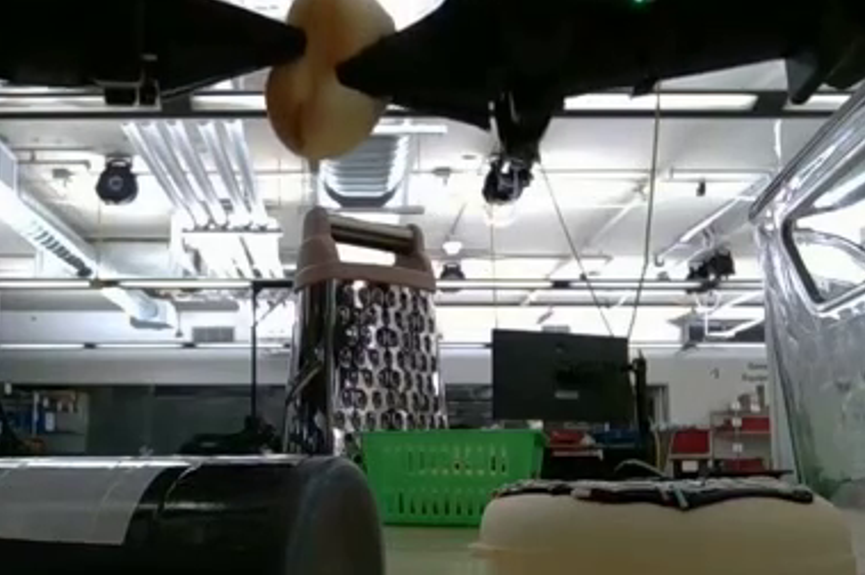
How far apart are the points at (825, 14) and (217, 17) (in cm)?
25.8
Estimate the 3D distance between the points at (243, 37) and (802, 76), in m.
0.25
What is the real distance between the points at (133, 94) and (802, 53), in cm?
32.7
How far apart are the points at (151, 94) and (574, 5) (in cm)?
22.9
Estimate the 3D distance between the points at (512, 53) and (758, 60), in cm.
13.1
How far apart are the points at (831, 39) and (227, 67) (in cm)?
25.7
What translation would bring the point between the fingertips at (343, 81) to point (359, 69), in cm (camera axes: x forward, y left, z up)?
-1.0, -0.8, 0.1
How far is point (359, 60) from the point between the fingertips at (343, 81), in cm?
1.4
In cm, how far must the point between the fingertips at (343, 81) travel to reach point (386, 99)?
2.4
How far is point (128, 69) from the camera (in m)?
0.28
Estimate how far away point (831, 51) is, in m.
0.30
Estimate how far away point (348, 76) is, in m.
0.36
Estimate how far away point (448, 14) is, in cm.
33.5
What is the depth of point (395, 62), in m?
0.35
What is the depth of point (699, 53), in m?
0.32
